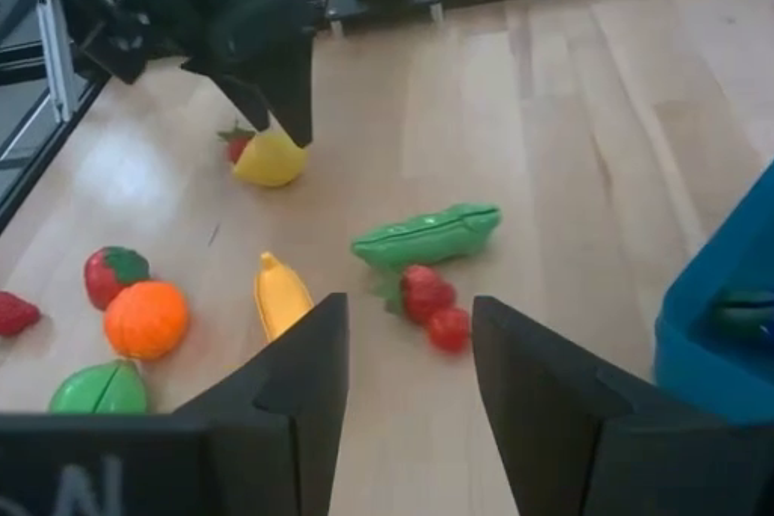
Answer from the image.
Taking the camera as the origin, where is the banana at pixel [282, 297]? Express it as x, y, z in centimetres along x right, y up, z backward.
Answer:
[-4.9, -2.9, -29.2]
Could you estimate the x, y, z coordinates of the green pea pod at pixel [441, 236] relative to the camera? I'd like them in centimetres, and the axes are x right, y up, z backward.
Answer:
[4.7, 0.8, -30.5]
